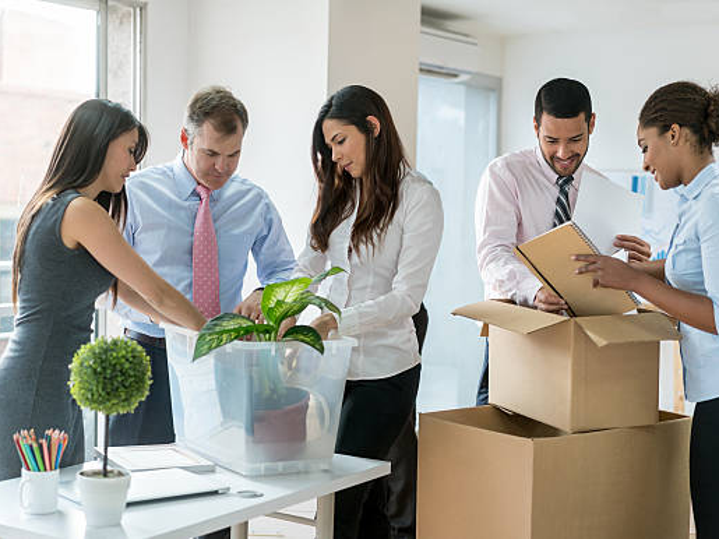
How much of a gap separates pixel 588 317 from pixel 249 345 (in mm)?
770

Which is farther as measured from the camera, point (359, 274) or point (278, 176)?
point (278, 176)

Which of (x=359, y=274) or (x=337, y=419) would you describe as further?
(x=359, y=274)

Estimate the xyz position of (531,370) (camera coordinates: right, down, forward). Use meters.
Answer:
(0.39, 0.23, 2.03)

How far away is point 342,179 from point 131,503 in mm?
1063

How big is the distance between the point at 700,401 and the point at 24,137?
260cm

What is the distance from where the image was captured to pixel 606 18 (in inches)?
199

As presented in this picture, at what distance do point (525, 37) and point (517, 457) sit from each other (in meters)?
4.25

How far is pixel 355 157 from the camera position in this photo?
2.17m

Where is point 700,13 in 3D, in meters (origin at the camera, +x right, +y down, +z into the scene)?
(1.83, -1.38, 4.81)

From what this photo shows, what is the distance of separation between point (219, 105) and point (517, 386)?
1052 millimetres

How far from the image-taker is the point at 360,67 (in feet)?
11.5

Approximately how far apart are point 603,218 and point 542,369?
0.39 m

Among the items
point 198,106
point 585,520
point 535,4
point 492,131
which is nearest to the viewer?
point 585,520

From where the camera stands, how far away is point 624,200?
2.10 metres

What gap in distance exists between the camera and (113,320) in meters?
3.56

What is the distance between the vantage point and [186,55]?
3726 millimetres

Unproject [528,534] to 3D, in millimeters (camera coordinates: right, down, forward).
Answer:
(345, 541, 1834)

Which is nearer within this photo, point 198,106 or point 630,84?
point 198,106

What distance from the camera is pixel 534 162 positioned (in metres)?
2.55

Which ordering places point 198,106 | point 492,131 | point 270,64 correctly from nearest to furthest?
point 198,106 → point 270,64 → point 492,131

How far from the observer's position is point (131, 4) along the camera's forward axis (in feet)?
11.5

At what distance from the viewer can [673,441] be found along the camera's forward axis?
2.06m
